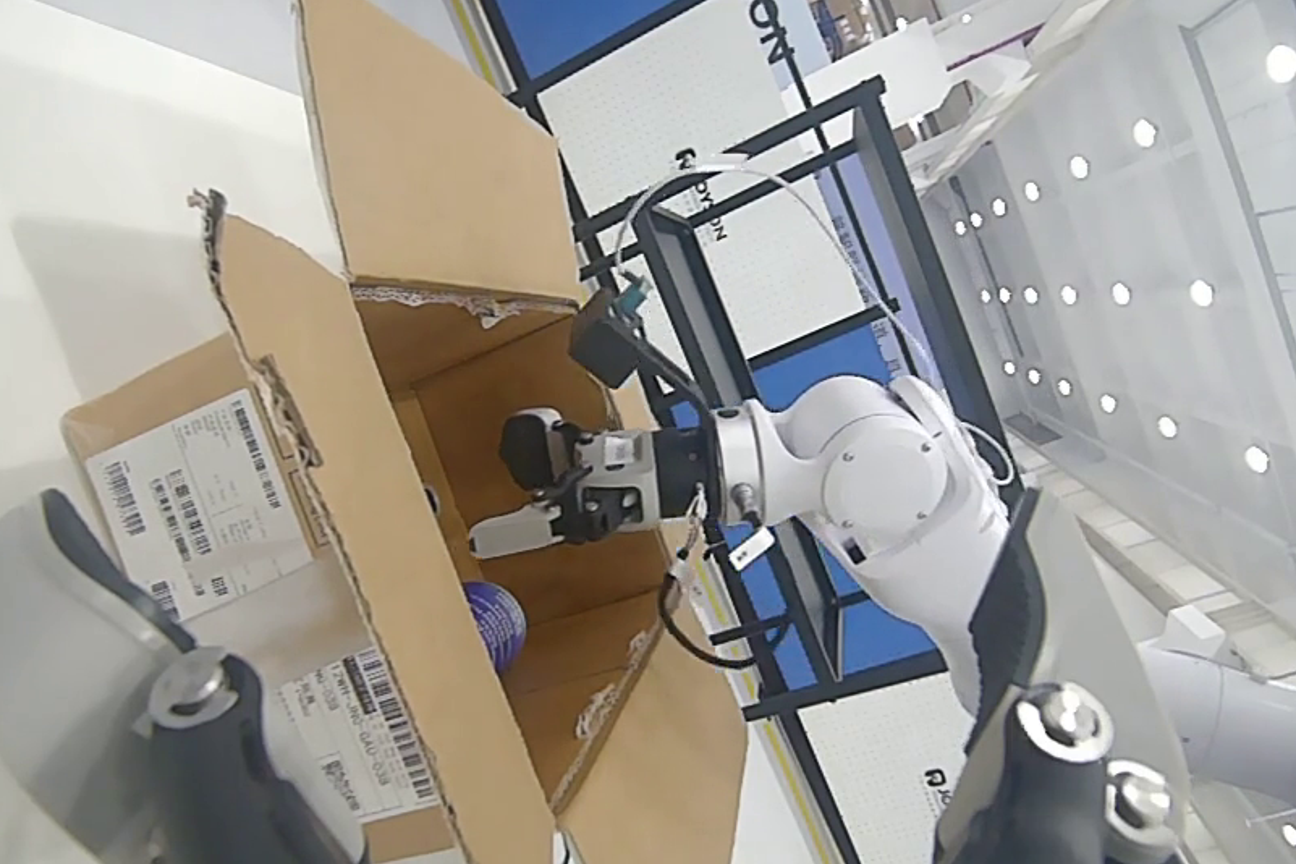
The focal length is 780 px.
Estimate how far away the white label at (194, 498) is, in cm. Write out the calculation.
Physical size ≈ 7.6 cm
Opposite edges: (162, 426), (237, 594)
Size in the image = √((237 − 162)² + (594 − 426)²) = 184 px
Depth = focal length × physical size ÷ size in the image = 780 × 7.6 ÷ 184 = 32.2 cm
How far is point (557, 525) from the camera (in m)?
0.455
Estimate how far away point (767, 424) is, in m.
0.462
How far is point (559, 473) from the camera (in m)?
0.503
